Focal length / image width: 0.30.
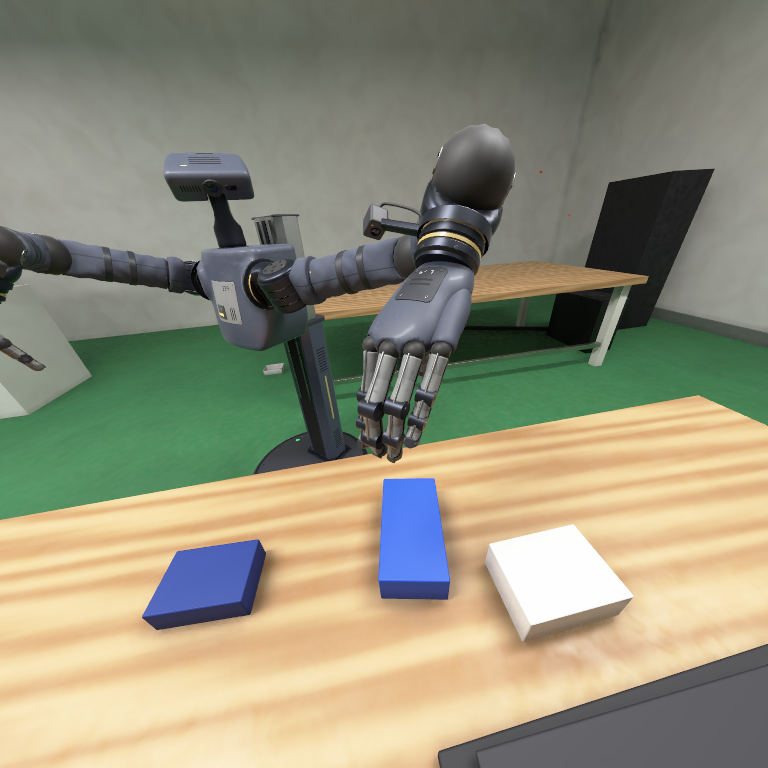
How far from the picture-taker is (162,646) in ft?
1.10

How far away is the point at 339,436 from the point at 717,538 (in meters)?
1.08

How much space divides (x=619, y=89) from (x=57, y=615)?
609.2 cm

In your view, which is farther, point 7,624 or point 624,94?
point 624,94

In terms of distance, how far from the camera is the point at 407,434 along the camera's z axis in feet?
0.68

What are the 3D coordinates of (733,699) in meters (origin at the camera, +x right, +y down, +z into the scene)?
(0.337, 0.304, 0.260)

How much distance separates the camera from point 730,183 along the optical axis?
258.9 centimetres

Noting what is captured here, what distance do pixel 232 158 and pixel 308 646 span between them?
944 mm

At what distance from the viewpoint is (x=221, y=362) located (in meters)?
3.01

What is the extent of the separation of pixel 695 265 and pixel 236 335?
14.838ft

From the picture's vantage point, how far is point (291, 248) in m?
0.74

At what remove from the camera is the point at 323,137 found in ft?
11.48

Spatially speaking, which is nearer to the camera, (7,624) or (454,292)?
(454,292)

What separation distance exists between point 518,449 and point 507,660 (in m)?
0.36

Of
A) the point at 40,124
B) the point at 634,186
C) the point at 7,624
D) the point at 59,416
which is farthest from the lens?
the point at 40,124

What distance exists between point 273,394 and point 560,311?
2986 mm

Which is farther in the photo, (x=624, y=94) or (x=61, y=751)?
(x=624, y=94)

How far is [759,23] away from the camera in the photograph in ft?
7.53

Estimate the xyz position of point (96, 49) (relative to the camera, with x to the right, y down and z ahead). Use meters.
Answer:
(-3.039, -3.536, 2.845)

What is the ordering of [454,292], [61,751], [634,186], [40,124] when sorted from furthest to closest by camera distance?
1. [40,124]
2. [634,186]
3. [61,751]
4. [454,292]

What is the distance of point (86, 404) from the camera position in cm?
238.8

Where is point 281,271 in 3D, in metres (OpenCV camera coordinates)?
(-0.231, -0.253, 0.606)

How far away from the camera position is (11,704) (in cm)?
30.1
